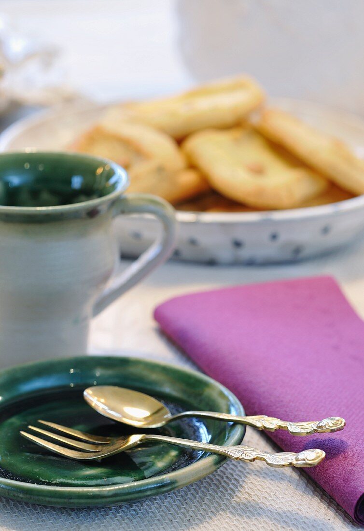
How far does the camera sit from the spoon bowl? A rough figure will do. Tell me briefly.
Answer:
About 47 cm.
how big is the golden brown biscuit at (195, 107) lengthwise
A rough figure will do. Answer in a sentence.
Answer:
It comes to about 13 cm.
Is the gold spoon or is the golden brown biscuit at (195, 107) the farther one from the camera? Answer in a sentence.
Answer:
The more distant is the golden brown biscuit.
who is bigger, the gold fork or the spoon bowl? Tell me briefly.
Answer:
Larger one: the gold fork.
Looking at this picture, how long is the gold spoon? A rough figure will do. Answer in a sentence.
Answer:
I make the gold spoon about 12 cm.
